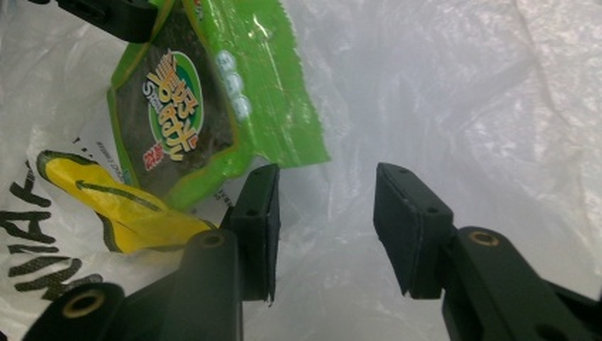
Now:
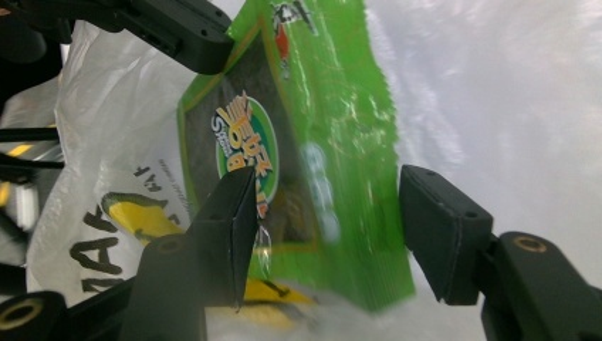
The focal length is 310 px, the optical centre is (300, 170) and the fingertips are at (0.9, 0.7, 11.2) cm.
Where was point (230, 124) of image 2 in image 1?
[160, 83]
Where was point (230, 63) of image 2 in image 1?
[156, 30]
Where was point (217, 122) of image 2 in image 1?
[148, 86]
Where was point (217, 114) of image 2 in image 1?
[148, 79]
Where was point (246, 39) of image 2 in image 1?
[167, 3]
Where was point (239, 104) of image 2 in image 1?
[165, 62]
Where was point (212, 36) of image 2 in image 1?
[137, 3]
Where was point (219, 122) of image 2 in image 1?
[150, 86]
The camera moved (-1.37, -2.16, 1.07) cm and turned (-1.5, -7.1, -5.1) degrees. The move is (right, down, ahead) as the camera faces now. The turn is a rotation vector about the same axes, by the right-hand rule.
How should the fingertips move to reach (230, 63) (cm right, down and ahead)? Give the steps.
In image 1: (156, 30)
Lens distortion: small
Without the rotation = (156, 30) rotated by (1.5, 7.1, 5.1) degrees = (212, 17)
Parallax in y = 17 - 63 = -46 px
Pixels from centre = 17 - 170 = -153 px
Depth = (focal length × move down - pixels from centre × move ahead) / parallax = (310 × (-2.16) - (-153) × 1.07) / (-46) = (-669.6 - (-163.71)) / (-46) = -505.89 / (-46) = 11.0 cm
Right of the camera = (x - centre x) × depth / focal length = (230 - 300) × 11.0 / 310 = -2.5 cm
Down from the camera = (y - centre y) × depth / focal length = (63 - 170) × 11.0 / 310 = -3.8 cm
Offset = (right, down, depth) - fingertips = (-2.5, -3.8, 11.0) - (0.9, 0.7, 11.2) = (-3.4, -4.5, -0.2) cm
Between the fingers? no
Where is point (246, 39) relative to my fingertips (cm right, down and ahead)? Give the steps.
In image 1: (167, 3)
Lens distortion: small
Without the rotation = (167, 3) rotated by (1.5, 7.1, 5.1) degrees = (224, -10)
Parallax in y = -10 - 39 = -49 px
Pixels from centre = -10 - 170 = -180 px
Depth = (focal length × move down - pixels from centre × move ahead) / parallax = (310 × (-2.16) - (-180) × 1.07) / (-49) = (-669.6 - (-192.6)) / (-49) = -477 / (-49) = 9.7 cm
Right of the camera = (x - centre x) × depth / focal length = (246 - 300) × 9.7 / 310 = -1.7 cm
Down from the camera = (y - centre y) × depth / focal length = (39 - 170) × 9.7 / 310 = -4.1 cm
Offset = (right, down, depth) - fingertips = (-1.7, -4.1, 9.7) - (0.9, 0.7, 11.2) = (-2.6, -4.8, -1.5) cm
Between the fingers? no
